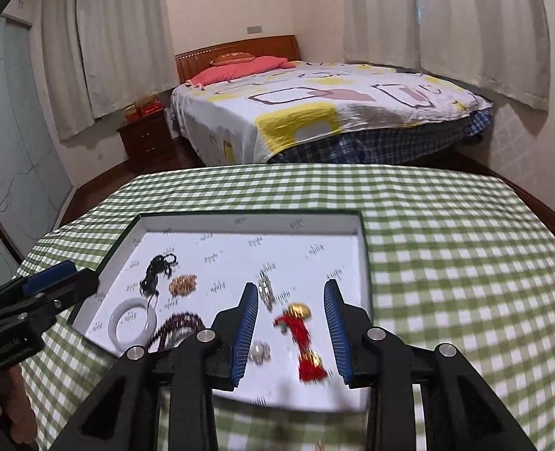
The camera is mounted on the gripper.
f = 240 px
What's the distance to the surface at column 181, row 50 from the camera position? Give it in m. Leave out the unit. 1.790
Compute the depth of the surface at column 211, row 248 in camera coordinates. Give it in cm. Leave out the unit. 30.2
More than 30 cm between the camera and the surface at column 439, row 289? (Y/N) N
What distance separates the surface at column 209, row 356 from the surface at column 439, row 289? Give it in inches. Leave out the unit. 9.2
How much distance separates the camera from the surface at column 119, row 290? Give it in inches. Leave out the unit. 10.5
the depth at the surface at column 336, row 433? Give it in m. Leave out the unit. 0.126
